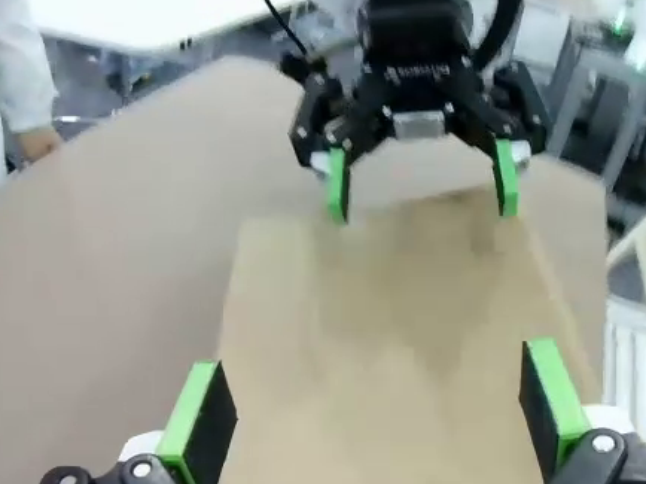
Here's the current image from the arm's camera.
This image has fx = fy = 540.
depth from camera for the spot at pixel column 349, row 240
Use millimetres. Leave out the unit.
336
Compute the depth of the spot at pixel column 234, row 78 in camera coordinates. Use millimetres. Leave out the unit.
756
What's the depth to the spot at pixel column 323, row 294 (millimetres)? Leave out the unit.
312
